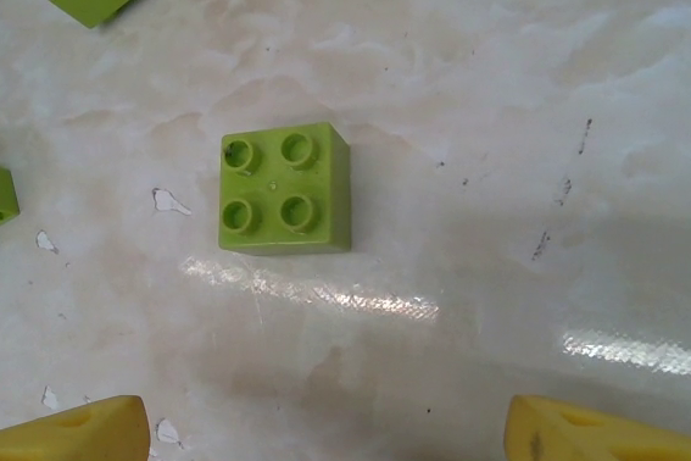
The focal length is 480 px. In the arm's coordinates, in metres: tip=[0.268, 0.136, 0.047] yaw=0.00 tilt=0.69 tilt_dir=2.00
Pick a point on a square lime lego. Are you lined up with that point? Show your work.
Square lime lego: at (285, 189)
Where the gripper would land if lowered straight down: (372, 393)
Gap right in the image ≈ -0.017 m
Gap up in the image ≈ 0.053 m
Image right, in the arm's axes = (cos(yaw), sin(yaw)) = (cos(0.00), sin(0.00)) = (1.000, 0.000)
Image up, in the arm's axes = (-sin(yaw), cos(yaw)) = (0.000, 1.000)
Move = gap right × image right + gap up × image up = -0.017 × (1.000, 0.000) + 0.053 × (0.000, 1.000) = (-0.017, 0.053) m
New position = tip + move = (0.268, 0.136) + (-0.017, 0.053) = (0.251, 0.189) m
Length of the move = √((-0.017)² + 0.053²) = 0.056 m
Lined up (within 0.02 m)? 0.056 ≥ 0.02, so no
